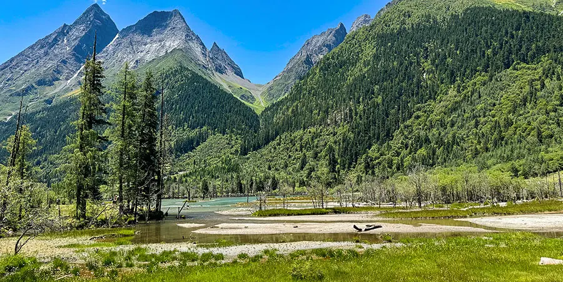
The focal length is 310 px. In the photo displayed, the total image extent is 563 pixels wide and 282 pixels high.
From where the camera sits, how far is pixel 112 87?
50219 mm

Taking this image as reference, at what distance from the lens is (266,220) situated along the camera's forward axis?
206 feet

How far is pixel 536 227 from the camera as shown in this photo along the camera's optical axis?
136 feet

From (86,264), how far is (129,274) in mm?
4136

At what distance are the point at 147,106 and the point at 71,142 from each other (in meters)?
15.3

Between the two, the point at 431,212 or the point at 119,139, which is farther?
the point at 431,212

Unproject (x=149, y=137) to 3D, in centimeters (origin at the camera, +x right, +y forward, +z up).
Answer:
(-2406, 5647, 63)

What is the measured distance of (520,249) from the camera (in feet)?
67.4

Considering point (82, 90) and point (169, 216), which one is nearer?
point (82, 90)

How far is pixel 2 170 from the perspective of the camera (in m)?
40.0

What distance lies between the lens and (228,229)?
151ft

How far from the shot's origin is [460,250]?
69.1 ft

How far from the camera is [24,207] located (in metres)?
27.7

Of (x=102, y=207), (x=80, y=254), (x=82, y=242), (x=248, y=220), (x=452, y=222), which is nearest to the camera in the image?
(x=80, y=254)

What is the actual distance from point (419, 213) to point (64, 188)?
65.3 metres

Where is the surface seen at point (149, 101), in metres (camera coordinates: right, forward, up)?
(-24.34, 57.12, 7.34)

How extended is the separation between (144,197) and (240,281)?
44993mm

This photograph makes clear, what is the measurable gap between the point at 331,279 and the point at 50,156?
5225cm

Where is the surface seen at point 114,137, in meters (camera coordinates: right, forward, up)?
(-26.48, 48.91, 0.54)

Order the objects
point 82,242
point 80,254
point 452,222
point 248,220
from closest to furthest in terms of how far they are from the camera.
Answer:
1. point 80,254
2. point 82,242
3. point 452,222
4. point 248,220

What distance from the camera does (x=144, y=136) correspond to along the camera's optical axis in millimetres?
55562

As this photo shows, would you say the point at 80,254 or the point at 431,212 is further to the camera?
the point at 431,212

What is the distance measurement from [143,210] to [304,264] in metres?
46.5
